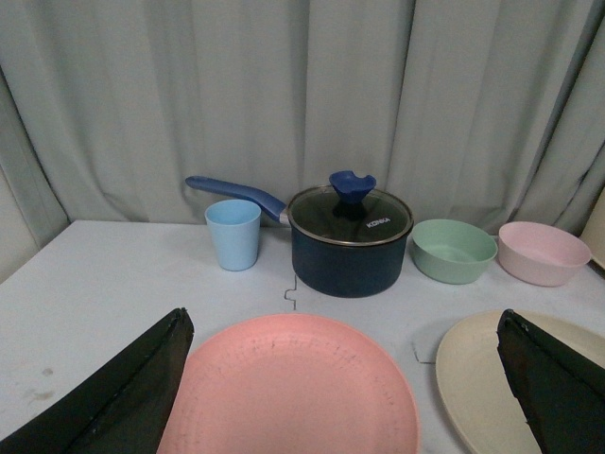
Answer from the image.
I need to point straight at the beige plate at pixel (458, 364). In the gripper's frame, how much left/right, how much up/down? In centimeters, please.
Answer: 15.8 cm right; 25.0 cm down
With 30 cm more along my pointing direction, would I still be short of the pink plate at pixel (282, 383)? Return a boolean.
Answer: false
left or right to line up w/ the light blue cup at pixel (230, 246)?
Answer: left
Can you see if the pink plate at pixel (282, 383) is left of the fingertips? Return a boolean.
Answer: true
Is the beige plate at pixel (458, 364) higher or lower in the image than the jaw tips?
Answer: lower
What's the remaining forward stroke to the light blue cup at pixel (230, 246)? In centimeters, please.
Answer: about 36.5 cm
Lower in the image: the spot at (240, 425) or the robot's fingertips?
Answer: the spot at (240, 425)
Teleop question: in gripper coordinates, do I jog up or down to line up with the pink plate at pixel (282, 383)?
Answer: down
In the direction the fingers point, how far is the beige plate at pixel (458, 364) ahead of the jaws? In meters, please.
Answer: about 0.197 m
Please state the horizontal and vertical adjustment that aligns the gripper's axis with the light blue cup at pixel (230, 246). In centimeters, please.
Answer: 10.7 cm left; 20.8 cm down
